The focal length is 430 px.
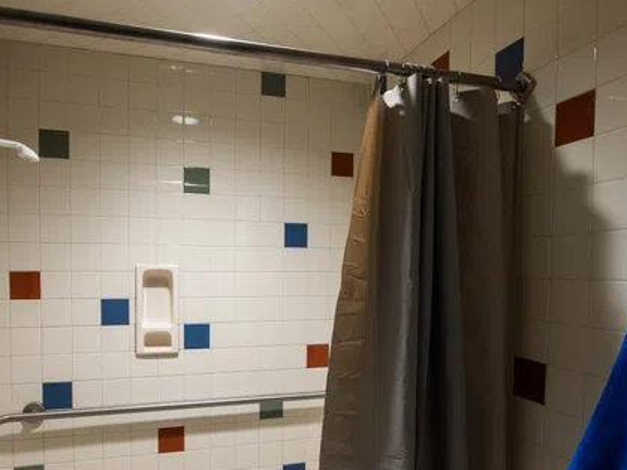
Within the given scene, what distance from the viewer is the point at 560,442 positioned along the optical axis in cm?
93

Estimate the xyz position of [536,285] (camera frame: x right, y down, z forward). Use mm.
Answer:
(517, 129, 1057)

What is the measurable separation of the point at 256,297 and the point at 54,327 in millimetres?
724

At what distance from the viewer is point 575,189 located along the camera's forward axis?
992 mm

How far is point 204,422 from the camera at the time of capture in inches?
59.7

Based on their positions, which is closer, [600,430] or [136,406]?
[600,430]

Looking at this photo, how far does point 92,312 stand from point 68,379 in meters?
0.25

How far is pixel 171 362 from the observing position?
1.49m

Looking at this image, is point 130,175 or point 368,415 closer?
point 368,415

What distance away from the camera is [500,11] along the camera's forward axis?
4.04ft

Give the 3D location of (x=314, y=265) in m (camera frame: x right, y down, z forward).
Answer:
(-0.01, 0.14, 1.74)

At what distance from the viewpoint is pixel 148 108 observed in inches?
61.1

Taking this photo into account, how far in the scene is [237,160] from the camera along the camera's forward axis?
5.41 ft

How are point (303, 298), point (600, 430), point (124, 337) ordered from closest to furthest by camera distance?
point (600, 430)
point (124, 337)
point (303, 298)

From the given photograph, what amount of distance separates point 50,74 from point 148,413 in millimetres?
1231

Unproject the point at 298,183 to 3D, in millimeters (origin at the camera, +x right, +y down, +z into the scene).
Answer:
(-74, -189, 1735)

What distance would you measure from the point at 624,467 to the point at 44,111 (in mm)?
1787

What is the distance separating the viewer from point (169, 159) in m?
1.56

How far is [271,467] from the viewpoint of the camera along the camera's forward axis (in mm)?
1588

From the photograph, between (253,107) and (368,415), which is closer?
(368,415)

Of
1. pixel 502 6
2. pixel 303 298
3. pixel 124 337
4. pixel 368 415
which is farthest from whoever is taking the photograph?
pixel 303 298

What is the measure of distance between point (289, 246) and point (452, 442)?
97 cm

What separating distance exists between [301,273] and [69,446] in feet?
3.49
